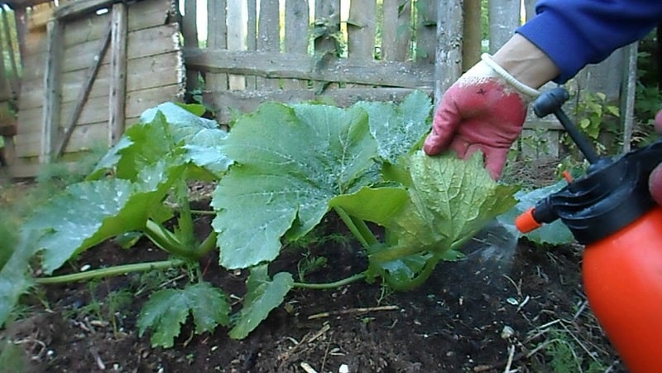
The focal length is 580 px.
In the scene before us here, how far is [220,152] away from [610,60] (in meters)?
2.35

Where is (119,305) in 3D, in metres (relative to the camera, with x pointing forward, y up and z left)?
(1.20, -0.25, 0.44)

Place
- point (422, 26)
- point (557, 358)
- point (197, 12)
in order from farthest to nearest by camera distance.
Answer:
point (197, 12) → point (422, 26) → point (557, 358)

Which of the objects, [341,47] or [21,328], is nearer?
[21,328]

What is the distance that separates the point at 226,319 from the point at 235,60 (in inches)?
115

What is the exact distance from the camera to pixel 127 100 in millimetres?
4211

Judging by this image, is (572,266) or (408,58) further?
(408,58)

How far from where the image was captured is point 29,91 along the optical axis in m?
4.92

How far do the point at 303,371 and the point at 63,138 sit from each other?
13.9ft

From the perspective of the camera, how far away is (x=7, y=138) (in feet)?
16.0

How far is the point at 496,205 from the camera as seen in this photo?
971 mm

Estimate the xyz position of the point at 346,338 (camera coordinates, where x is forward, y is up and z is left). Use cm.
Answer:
(105, -27, -3)

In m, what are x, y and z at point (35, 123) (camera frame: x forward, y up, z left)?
(4.81, 0.52, 2.45)

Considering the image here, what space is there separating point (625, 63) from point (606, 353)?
2.07 meters

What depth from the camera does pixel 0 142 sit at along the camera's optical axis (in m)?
4.90

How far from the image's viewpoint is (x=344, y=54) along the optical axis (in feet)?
11.0

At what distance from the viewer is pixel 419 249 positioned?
1021mm

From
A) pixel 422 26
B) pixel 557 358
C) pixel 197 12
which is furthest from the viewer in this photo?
pixel 197 12

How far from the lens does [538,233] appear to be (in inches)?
46.9

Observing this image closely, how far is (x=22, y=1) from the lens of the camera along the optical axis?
16.0ft

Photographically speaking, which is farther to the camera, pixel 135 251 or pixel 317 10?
pixel 317 10

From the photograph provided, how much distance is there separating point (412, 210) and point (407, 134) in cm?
40

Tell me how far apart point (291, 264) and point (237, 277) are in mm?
123
